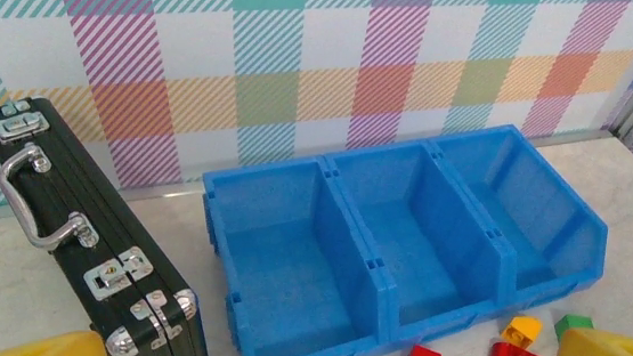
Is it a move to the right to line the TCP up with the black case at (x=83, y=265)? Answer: No.
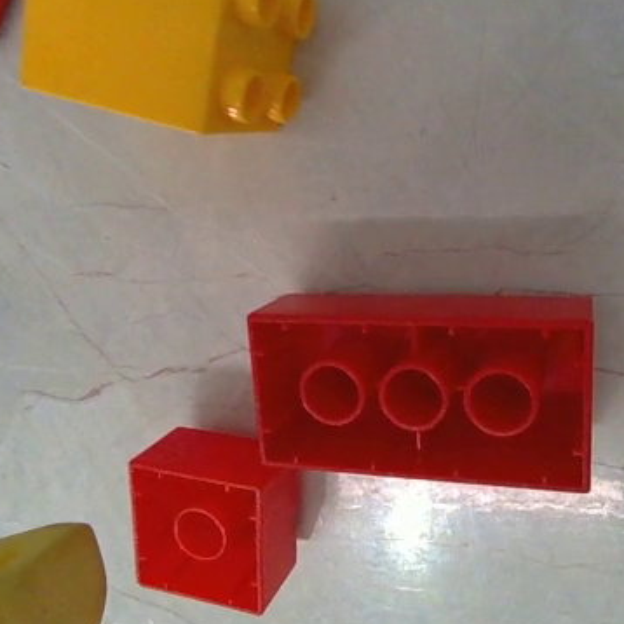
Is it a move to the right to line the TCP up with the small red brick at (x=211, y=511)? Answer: No.
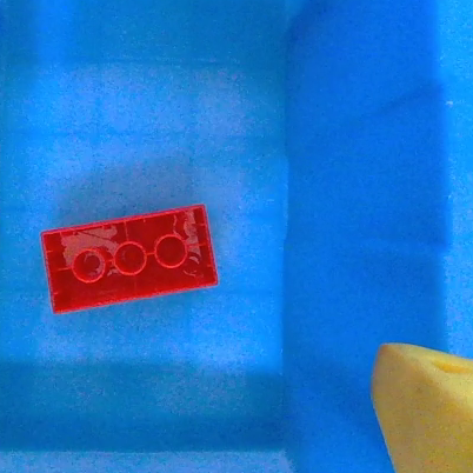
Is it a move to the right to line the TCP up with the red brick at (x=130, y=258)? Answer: No.
